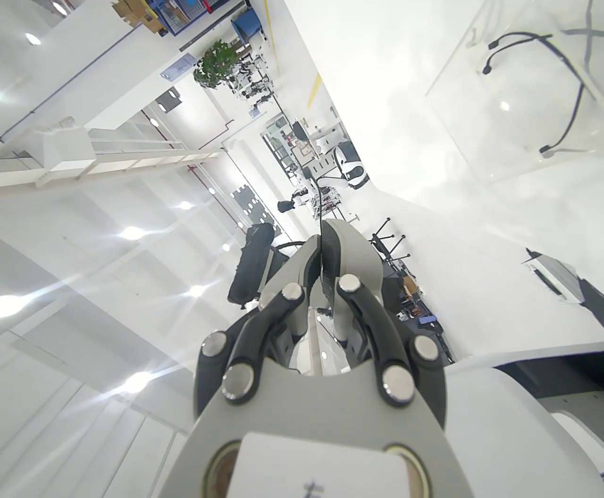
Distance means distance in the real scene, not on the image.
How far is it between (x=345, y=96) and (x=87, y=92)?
5.572 m

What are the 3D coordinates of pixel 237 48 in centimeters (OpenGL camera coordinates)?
(-161.5, 360.4, -411.5)

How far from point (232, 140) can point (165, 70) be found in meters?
2.646

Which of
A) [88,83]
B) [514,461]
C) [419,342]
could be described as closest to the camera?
[419,342]

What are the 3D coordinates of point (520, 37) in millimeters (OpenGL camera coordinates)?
(126, 123, -132)

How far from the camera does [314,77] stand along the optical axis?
296.9cm

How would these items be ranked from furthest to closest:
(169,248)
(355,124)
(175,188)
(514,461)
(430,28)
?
(175,188) > (169,248) > (355,124) > (514,461) > (430,28)

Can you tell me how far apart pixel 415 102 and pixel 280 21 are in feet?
12.766

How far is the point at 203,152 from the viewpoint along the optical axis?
6.472 metres

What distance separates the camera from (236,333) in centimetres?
7.5

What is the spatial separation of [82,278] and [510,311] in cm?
601.1

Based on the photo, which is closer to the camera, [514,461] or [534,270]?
[514,461]

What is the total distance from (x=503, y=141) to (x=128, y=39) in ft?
18.160

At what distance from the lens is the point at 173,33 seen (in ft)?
11.349

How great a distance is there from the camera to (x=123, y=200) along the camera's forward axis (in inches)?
188.97

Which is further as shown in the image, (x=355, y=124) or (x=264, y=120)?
(x=264, y=120)

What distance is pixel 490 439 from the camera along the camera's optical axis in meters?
0.254

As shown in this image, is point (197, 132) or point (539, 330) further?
point (197, 132)

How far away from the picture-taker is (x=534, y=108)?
147mm

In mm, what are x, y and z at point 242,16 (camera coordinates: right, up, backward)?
(-1346, 3765, -3662)

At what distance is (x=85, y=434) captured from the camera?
320.8 cm

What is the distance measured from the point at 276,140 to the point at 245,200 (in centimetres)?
221.3

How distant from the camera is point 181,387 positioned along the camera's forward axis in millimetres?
4128
